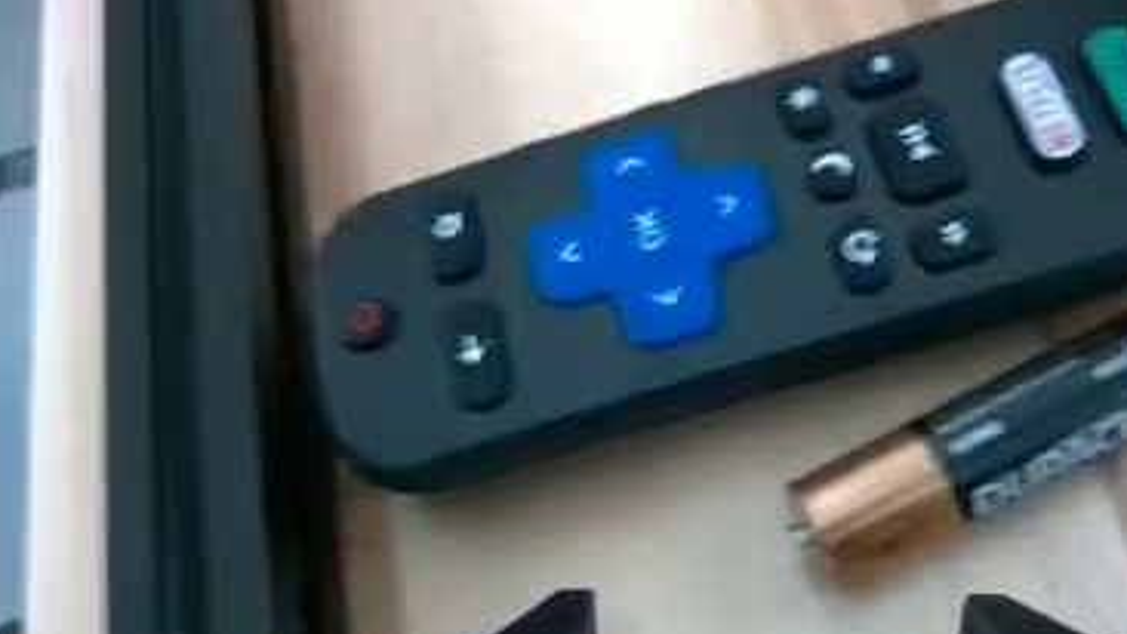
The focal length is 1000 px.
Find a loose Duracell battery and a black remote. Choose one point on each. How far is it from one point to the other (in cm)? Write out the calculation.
Loose Duracell battery: at (1011, 466), depth ≈ 10.9 cm
Black remote: at (894, 186), depth ≈ 11.3 cm
Difference in the image plane ≈ 3.4 cm
Depth difference = 11.3 - 10.9 = 0.4 cm
Straight-line distance = √(difference in the image plane² + depth difference²) = √(3.4² + 0.4²) = 3.4 cm
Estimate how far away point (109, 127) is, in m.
0.135
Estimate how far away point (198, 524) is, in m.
0.111
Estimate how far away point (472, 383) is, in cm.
11.2
